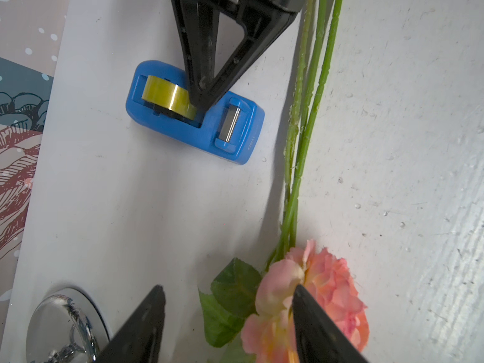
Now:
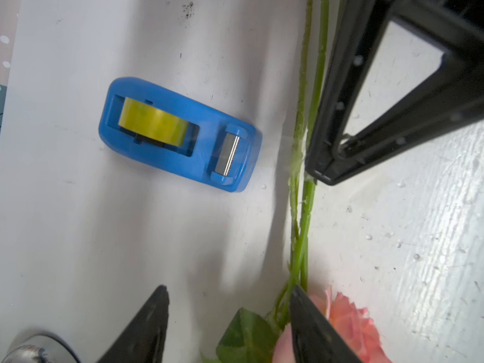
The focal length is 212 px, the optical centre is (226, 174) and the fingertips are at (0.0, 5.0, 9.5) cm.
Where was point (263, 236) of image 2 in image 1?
[262, 204]
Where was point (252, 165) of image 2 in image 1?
[254, 140]
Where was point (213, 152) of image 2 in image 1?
[219, 125]
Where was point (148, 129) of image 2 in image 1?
[166, 102]
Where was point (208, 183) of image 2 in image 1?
[214, 152]
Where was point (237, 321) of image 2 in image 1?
[231, 265]
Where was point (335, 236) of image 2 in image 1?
[326, 204]
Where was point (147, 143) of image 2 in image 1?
[164, 115]
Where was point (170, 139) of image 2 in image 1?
[183, 111]
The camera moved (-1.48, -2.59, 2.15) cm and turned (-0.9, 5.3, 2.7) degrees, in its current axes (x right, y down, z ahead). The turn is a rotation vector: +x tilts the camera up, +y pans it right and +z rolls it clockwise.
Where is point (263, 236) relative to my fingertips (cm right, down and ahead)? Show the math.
In image 1: (262, 204)
Lens distortion: small
Without the rotation = (262, 204) rotated by (0.9, -5.3, -2.7) degrees = (243, 199)
Shift in y = 199 - 236 = -37 px
Pixels from centre = 199 - 174 = 25 px
Depth = (focal length × move down - pixels from centre × move ahead) / shift = (212 × (-2.59) - 25 × 2.15) / (-37) = (-549.08 - 53.75) / (-37) = -602.83 / (-37) = 16.3 cm
Right of the camera ≈ 2.9 cm
Down from the camera ≈ 4.4 cm
From the fingertips = (right, down, depth) - fingertips = (2.9, 4.4, 16.3) - (0.0, 5.0, 9.5) = (2.9, -0.6, 6.8) cm
Is that point where the fingertips would close? no
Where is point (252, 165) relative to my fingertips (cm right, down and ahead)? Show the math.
In image 1: (254, 140)
Lens distortion: small
Without the rotation = (254, 140) rotated by (0.9, -5.3, -2.7) degrees = (233, 136)
Shift in y = 136 - 165 = -29 px
Pixels from centre = 136 - 174 = -38 px
Depth = (focal length × move down - pixels from centre × move ahead) / shift = (212 × (-2.59) - (-38) × 2.15) / (-29) = (-549.08 - (-81.7)) / (-29) = -467.38 / (-29) = 16.1 cm
Right of the camera = (x - centre x) × depth / focal length = (252 - 226) × 16.1 / 212 = 2.0 cm
Down from the camera = (y - centre y) × depth / focal length = (165 - 174) × 16.1 / 212 = -0.7 cm
From the fingertips = (right, down, depth) - fingertips = (2.0, -0.7, 16.1) - (0.0, 5.0, 9.5) = (2.0, -5.7, 6.6) cm
Is that point where the fingertips would close? no
